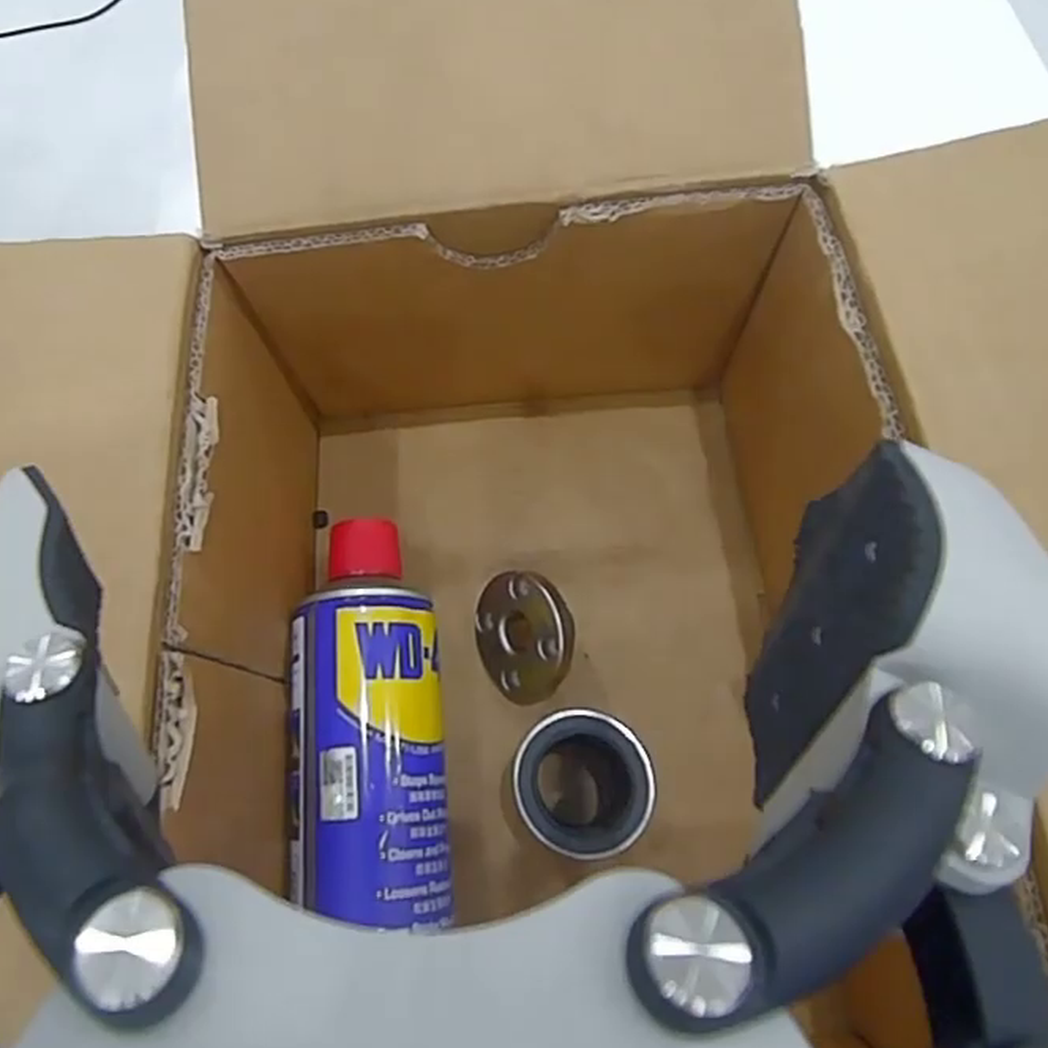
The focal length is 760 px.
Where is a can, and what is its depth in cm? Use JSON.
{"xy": [371, 835], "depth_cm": 28.0}
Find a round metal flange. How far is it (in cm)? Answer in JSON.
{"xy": [526, 633], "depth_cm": 34.6}
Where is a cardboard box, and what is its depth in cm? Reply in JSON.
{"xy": [546, 321], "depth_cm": 33.9}
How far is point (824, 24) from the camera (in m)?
0.501
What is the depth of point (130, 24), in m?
1.540
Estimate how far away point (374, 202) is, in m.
0.281
